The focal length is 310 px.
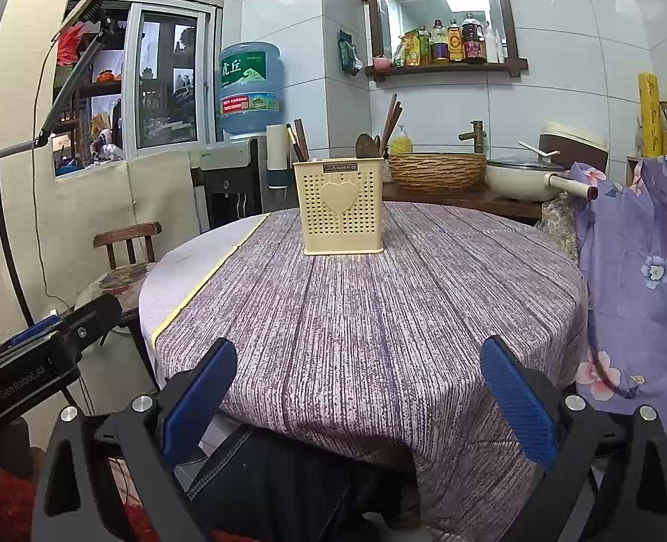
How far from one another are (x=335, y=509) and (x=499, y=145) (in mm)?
1393

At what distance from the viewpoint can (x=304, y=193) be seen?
468mm

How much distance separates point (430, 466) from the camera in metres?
0.220

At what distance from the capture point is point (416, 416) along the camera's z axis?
201mm

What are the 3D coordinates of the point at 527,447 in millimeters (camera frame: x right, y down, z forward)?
(55, 53, 64)

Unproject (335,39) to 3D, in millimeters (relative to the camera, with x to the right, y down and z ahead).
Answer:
(-11, -975, 1017)

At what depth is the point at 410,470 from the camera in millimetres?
228

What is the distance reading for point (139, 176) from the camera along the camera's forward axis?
940mm

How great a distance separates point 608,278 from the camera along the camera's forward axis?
0.574 meters

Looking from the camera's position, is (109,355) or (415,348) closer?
(415,348)

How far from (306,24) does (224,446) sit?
54.48 inches

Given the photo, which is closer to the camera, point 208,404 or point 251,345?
point 208,404

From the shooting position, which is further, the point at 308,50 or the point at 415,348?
the point at 308,50

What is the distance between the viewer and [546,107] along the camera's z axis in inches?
36.70

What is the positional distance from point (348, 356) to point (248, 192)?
94.2cm

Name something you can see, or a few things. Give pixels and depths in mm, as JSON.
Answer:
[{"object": "purple striped cloth", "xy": [373, 309], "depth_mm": 331}, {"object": "brown wooden spoon", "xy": [365, 148], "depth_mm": 458}]

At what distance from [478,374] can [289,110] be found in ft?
4.125

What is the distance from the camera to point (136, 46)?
75.6 cm
